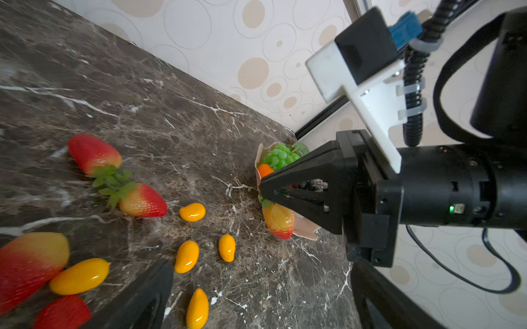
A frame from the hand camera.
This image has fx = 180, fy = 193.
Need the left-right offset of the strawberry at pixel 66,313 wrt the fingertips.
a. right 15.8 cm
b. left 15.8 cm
b.
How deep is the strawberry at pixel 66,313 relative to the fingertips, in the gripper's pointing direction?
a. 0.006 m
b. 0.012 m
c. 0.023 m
c.
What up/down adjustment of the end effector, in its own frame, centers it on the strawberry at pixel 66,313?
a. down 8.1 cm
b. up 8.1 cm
a.
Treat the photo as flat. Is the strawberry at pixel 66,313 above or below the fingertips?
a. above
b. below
b.
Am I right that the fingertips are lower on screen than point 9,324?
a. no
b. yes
a.
